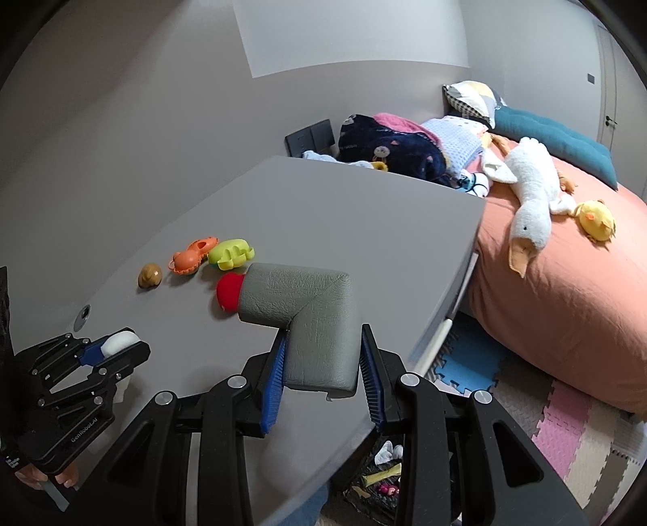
Input: Depth ordering question: the spot at [256, 446] in front of the spot at [444, 357] relative to the camera?
Options: Yes | No
Output: Yes
Input: Estimate the distance between the camera and the spot at [234, 381].
Options: 10.9 cm | 7.4 cm
Output: 7.4 cm
Input: i need the depth for the spot at [461, 246]
Options: 12.7 cm | 25.7 cm | 52.3 cm
Output: 25.7 cm
Input: Distance of the spot at [405, 234] relative to the spot at [461, 246]?
Options: 4.0 cm | 7.0 cm
Output: 7.0 cm
